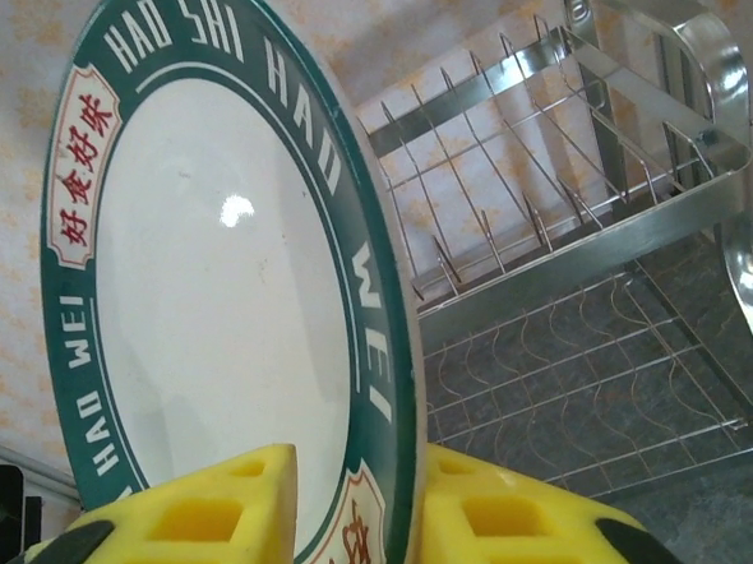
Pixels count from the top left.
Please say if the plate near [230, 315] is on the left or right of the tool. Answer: left
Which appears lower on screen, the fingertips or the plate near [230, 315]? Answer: the fingertips
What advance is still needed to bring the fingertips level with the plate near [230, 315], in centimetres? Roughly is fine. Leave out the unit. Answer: 6
